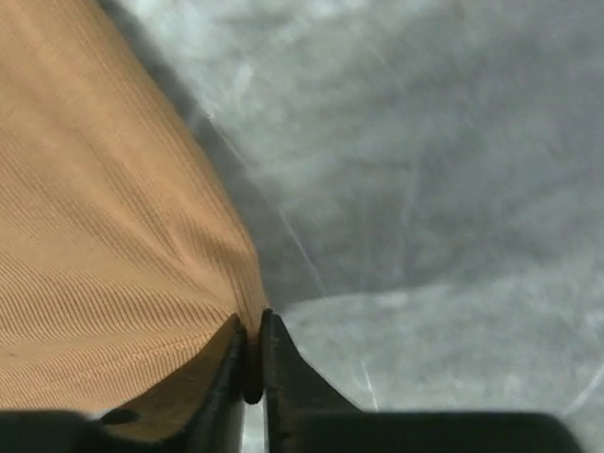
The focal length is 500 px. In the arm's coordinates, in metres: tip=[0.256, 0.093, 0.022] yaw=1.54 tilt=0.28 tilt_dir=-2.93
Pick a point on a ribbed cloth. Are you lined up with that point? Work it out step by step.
Ribbed cloth: pixel (55, 250)
Going straight down, the gripper lands at: (255, 325)
Error right in the picture ≈ -0.059 m
Error up in the picture ≈ 0.021 m
Picture right, in the arm's axes = (cos(yaw), sin(yaw)) = (cos(1.54), sin(1.54)) = (0.031, 1.000)
Picture up, in the arm's axes = (-sin(yaw), cos(yaw)) = (-1.000, 0.031)
Move = error right × picture right + error up × picture up = -0.059 × (0.031, 1.000) + 0.021 × (-1.000, 0.031) = (-0.023, -0.058) m
Goal = tip + move = (0.256, 0.093) + (-0.023, -0.058) = (0.233, 0.035) m
Distance to move = √((-0.023)² + (-0.058)²) = 0.062 m
Lined up (within 0.02 m)? 0.062 ≥ 0.02, so no
